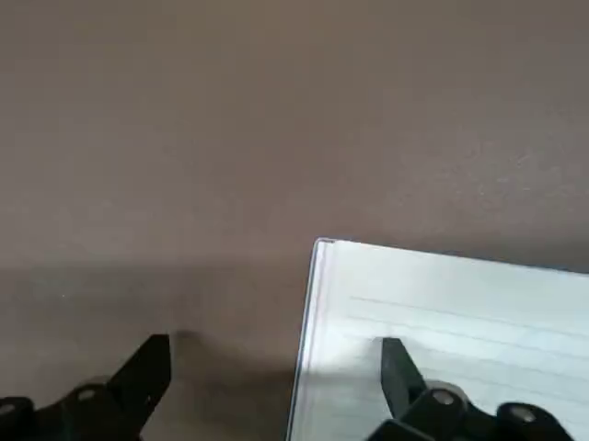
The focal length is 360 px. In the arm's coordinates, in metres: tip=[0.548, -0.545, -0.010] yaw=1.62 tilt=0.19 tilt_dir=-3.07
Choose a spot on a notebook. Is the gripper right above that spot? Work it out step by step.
Notebook: at (495, 330)
Where the gripper would land: (277, 341)
Gap right in the image: about 0.087 m
Gap up in the image: about 0.008 m
Image right, in the arm's axes = (cos(yaw), sin(yaw)) = (cos(1.62), sin(1.62)) = (-0.049, 0.999)
Image up, in the arm's axes = (-sin(yaw), cos(yaw)) = (-0.999, -0.049)
Move = gap right * image right + gap up * image up = 0.087 * (-0.049, 0.999) + 0.008 * (-0.999, -0.049) = (-0.012, 0.087) m
New position = tip + move = (0.548, -0.545) + (-0.012, 0.087) = (0.536, -0.458) m
Distance to move = sqrt((-0.012)^2 + 0.087^2) = 0.088 m
Lined up (within 0.02 m)? 0.088 >= 0.02, so no
